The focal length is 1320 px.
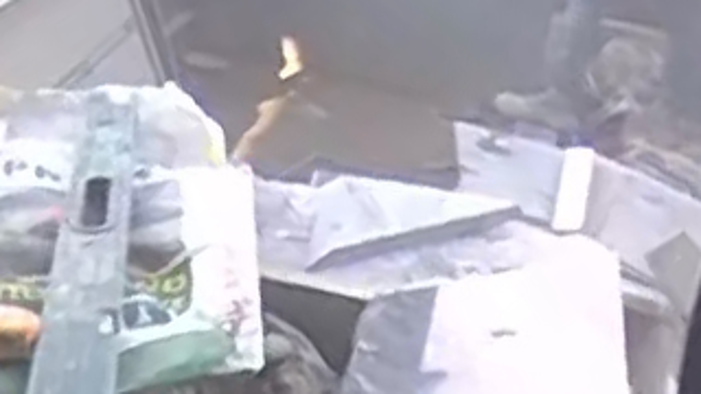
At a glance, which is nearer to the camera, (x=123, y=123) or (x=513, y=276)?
(x=513, y=276)

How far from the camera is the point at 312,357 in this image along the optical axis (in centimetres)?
109.4

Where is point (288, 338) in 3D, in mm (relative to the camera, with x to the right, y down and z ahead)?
(-52, 118, 1103)

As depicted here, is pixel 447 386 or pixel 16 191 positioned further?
pixel 16 191

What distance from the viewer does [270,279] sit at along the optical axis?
1.179 m

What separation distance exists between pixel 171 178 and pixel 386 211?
0.212 m

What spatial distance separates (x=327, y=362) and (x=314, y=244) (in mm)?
164

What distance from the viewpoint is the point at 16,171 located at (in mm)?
1248

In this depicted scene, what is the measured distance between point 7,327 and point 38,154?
374mm

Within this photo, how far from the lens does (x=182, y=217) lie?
113.8 cm

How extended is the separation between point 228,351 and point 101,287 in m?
0.156

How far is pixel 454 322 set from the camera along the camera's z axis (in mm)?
1128

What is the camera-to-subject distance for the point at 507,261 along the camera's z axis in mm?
1244

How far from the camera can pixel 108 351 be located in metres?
0.950

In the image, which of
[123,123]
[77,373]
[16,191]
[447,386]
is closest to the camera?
[77,373]

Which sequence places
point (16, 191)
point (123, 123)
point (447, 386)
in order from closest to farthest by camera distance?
1. point (447, 386)
2. point (16, 191)
3. point (123, 123)

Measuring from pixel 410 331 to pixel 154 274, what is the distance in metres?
0.218

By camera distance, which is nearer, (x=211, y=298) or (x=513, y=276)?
(x=211, y=298)

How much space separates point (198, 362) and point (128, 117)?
47.7cm

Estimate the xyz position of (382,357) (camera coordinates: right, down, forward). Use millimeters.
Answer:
(25, 129, 1065)

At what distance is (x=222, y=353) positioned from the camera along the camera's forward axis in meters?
0.959

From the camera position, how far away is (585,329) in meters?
1.139

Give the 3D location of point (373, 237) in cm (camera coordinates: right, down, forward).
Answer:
(2.1, 3.8, 125.4)
